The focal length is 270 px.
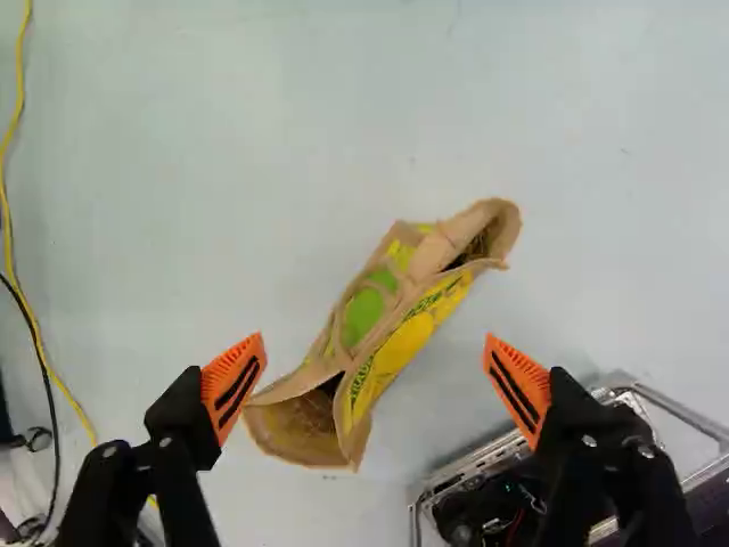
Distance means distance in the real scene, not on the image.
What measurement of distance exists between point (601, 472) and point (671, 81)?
86.7 centimetres

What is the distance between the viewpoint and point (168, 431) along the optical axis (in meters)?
0.110

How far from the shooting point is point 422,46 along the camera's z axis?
1.956 ft

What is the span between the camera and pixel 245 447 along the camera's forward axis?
28.83 inches

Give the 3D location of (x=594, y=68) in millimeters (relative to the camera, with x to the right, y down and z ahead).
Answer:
(464, -458, 565)

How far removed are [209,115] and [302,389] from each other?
69.6 cm

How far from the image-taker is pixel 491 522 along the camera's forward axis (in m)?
0.543

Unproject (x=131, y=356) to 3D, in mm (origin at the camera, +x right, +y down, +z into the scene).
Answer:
(-678, 200, 745)

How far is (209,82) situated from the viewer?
0.652 meters

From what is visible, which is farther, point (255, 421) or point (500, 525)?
point (500, 525)

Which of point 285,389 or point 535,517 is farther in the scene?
point 535,517

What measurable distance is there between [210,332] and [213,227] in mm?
272

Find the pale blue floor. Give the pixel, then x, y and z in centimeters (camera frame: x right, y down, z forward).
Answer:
(228, 171), at (-36.2, -27.7, 66.8)

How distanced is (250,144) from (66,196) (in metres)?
0.560

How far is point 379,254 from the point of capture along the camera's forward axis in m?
0.631

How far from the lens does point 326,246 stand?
0.661 m

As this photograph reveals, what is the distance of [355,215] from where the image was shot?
2.121 feet

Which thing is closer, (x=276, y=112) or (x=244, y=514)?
(x=276, y=112)
